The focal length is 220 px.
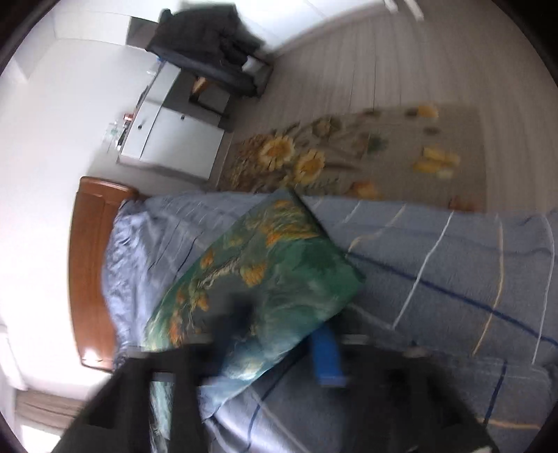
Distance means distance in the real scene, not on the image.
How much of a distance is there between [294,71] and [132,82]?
1.45m

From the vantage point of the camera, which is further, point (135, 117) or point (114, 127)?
point (114, 127)

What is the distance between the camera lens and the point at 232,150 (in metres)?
1.40

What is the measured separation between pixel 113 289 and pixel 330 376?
4.957 ft

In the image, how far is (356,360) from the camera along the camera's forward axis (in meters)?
0.07

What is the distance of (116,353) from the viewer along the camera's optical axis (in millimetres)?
1266

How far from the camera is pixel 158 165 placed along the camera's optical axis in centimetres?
122.8

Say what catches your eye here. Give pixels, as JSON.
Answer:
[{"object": "sunflower rug", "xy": [348, 152]}]

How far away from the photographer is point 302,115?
912 mm

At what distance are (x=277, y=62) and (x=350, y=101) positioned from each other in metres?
0.97

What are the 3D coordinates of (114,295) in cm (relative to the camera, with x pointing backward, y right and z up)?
(-108.3, -105.0, -36.3)

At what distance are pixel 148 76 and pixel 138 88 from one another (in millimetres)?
154

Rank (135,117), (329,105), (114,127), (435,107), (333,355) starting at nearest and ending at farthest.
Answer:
(333,355) → (435,107) → (329,105) → (135,117) → (114,127)

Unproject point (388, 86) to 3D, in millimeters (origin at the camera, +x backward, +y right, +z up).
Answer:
(-569, 427, 580)

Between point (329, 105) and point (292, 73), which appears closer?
point (329, 105)

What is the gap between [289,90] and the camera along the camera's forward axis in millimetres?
1031

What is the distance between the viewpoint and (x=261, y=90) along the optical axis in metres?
1.25

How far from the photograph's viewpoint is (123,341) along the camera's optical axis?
1.14 metres
